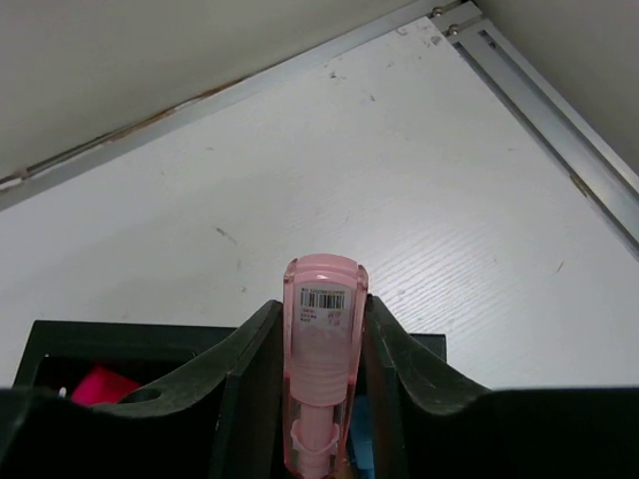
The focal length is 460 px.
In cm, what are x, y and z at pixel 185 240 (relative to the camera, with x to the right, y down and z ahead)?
(-10.7, 0.1, 37.1)

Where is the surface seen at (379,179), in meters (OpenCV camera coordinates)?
(0.049, -0.049, 0.371)

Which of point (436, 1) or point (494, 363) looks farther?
point (436, 1)

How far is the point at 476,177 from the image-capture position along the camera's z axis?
360mm

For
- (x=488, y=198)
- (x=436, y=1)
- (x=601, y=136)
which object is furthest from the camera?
(x=436, y=1)

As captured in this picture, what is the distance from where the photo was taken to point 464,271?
33.0cm

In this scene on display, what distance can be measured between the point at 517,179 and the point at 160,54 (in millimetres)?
320

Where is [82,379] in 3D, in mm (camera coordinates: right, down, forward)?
(-110, 65, 213)

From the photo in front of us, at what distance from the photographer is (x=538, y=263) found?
325 millimetres

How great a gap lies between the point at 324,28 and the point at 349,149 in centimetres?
15.1

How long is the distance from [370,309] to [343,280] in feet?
0.044

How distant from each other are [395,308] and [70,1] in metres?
0.325

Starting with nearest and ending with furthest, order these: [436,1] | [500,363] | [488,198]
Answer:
[500,363] < [488,198] < [436,1]

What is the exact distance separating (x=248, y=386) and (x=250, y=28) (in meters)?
0.404

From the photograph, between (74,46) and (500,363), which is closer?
(500,363)

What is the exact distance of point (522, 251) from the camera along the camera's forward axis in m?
0.331

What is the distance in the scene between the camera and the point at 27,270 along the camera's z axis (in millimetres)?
378

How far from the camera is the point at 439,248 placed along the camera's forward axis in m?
0.340

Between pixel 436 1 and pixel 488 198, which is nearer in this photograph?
pixel 488 198

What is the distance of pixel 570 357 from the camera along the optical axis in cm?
29.6

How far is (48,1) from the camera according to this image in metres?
0.336

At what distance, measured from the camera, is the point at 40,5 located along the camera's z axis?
0.336 meters
